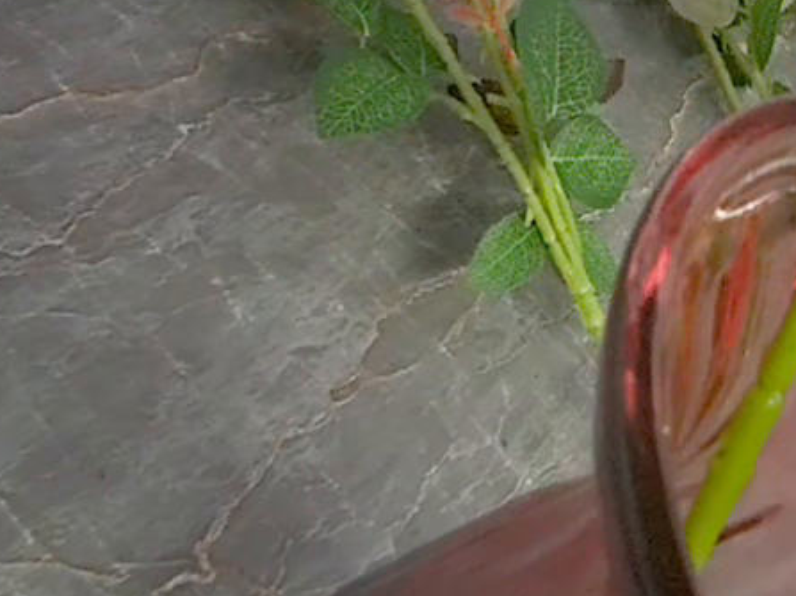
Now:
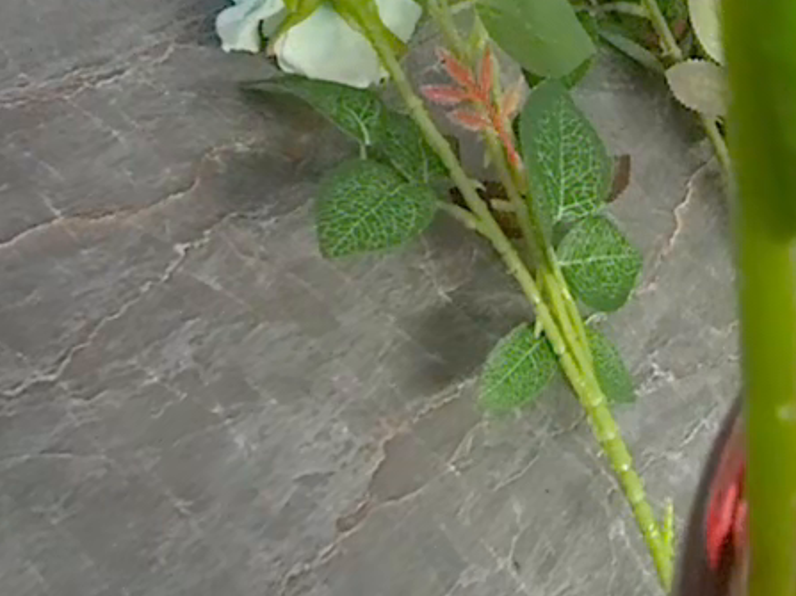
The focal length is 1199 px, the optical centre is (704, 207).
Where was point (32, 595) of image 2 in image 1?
[37, 440]
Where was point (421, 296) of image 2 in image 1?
[417, 187]
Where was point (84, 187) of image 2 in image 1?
[91, 66]
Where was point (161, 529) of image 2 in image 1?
[160, 388]
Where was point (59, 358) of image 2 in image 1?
[65, 224]
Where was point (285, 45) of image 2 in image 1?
out of view
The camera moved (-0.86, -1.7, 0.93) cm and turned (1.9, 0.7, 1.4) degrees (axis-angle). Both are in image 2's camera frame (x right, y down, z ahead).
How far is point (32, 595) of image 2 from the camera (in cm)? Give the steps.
In image 1: (37, 440)
Lens distortion: small, but non-square pixels can throw off triangulation
Estimated depth ≈ 26.9 cm
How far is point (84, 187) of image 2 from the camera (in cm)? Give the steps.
In image 1: (91, 66)
Lens distortion: small, but non-square pixels can throw off triangulation
Estimated depth ≈ 32.9 cm
